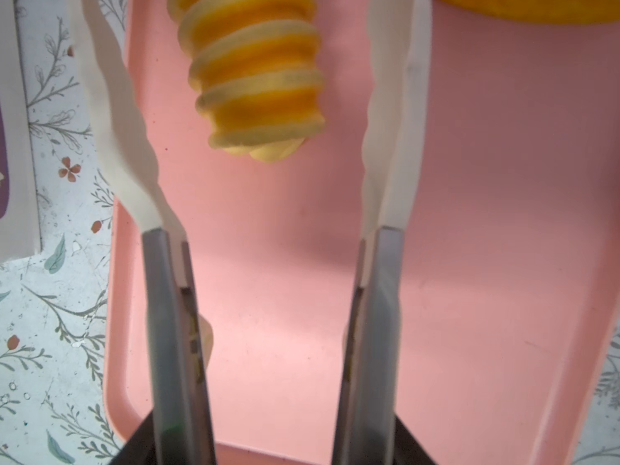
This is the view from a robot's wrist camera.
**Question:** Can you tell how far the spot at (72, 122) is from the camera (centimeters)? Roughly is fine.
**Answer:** ~15 centimeters

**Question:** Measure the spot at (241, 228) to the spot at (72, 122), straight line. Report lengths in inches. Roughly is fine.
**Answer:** ~5 inches

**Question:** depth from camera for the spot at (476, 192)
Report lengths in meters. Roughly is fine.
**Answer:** ~0.16 meters

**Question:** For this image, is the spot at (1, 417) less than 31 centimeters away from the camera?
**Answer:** Yes

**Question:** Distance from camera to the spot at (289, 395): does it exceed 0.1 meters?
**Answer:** Yes

